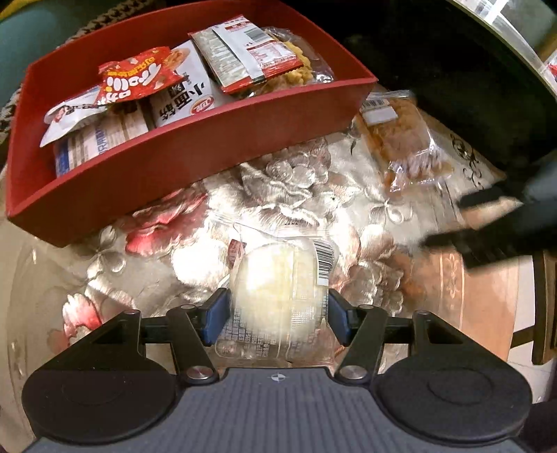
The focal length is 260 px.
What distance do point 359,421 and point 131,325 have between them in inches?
3.12

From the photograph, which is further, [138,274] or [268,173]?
[268,173]

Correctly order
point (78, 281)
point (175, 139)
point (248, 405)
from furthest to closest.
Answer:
point (78, 281)
point (175, 139)
point (248, 405)

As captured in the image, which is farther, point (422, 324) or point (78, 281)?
point (78, 281)

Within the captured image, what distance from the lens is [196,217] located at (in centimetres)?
18.4

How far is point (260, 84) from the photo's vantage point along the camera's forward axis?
0.170 metres

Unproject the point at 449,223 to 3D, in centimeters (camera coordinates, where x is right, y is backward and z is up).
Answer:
(17.5, -22.6, 1.3)

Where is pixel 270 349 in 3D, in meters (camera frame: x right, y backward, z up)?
(-0.005, -0.161, -0.075)

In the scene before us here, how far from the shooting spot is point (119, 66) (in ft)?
0.541

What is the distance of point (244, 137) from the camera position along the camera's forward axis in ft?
0.559

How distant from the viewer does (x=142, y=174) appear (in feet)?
0.471

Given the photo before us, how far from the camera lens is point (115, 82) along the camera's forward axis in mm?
155

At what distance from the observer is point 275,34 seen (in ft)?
0.660

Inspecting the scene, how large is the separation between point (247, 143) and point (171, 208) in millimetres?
74

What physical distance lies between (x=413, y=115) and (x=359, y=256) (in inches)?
6.42

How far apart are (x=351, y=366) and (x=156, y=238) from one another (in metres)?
0.160

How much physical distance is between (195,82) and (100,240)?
0.147 m

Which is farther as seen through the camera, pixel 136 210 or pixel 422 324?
pixel 136 210

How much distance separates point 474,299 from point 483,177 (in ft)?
0.574

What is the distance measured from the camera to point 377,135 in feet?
0.773

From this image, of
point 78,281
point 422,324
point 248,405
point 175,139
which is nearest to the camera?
point 248,405

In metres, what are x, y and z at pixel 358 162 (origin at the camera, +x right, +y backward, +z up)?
(0.074, -0.228, 0.068)

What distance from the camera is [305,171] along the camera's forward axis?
0.698 ft
